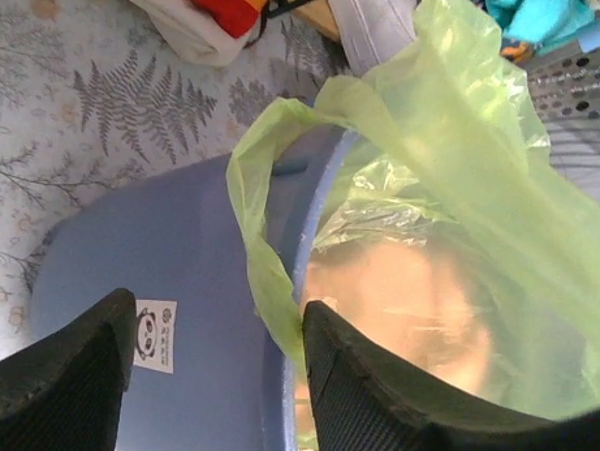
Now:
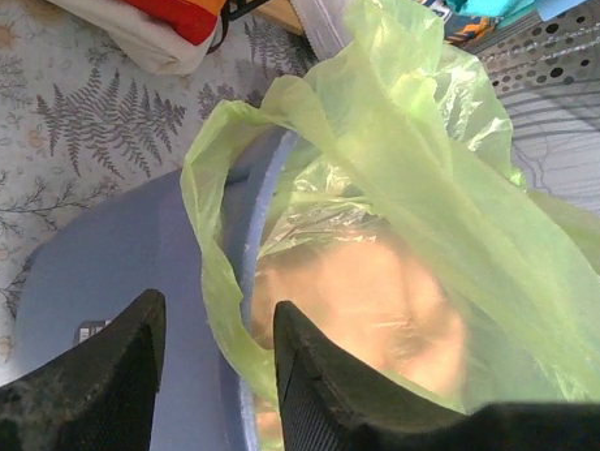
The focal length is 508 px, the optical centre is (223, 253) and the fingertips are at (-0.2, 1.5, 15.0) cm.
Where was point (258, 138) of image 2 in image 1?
[304, 137]
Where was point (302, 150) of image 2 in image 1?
[360, 149]
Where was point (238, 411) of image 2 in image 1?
[280, 399]
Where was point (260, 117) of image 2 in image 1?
[315, 116]
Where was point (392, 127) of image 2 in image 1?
[467, 130]
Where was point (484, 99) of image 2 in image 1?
[526, 115]
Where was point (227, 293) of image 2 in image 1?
[275, 283]
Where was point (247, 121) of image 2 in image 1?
[299, 119]
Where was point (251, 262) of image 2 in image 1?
[305, 252]
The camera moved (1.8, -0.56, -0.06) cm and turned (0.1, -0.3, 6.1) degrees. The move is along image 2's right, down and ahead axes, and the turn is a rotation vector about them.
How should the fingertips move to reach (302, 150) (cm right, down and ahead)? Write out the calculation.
Match in image 1: (360, 149)
Lens distortion: small
With the camera's turn undone = (360, 149) rotated by (-0.1, 0.3, -6.1) degrees = (351, 136)
Shift in x = 351 - 302 = 49 px
Pixels from centre = 351 - 223 = 128 px
Depth = (focal length × move right - pixels from centre × move ahead) / shift = (508 × 1.8 - 128 × (-0.06)) / 49 = (914.4 - (-7.68)) / 49 = 922.08 / 49 = 18.8 cm
Right of the camera = (x - centre x) × depth / focal length = (302 - 223) × 18.8 / 508 = 2.9 cm
Down from the camera = (y - centre y) × depth / focal length = (150 - 253) × 18.8 / 508 = -3.8 cm
Offset = (right, down, depth) - fingertips = (2.9, -3.8, 18.8) - (-0.2, 1.5, 15.0) = (3.1, -5.3, 3.8) cm
Between the fingers? no
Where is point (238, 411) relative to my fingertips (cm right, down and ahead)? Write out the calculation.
Match in image 1: (280, 399)
Lens distortion: small
With the camera's turn undone = (280, 399) rotated by (-0.1, 0.3, -6.1) degrees = (298, 393)
Shift in x = 298 - 238 = 60 px
Pixels from centre = 298 - 223 = 75 px
Depth = (focal length × move right - pixels from centre × move ahead) / shift = (508 × 1.8 - 75 × (-0.06)) / 60 = (914.4 - (-4.5)) / 60 = 918.9 / 60 = 15.3 cm
Right of the camera = (x - centre x) × depth / focal length = (238 - 223) × 15.3 / 508 = 0.5 cm
Down from the camera = (y - centre y) × depth / focal length = (411 - 253) × 15.3 / 508 = 4.8 cm
Offset = (right, down, depth) - fingertips = (0.5, 4.8, 15.3) - (-0.2, 1.5, 15.0) = (0.7, 3.3, 0.3) cm
Between the fingers? no
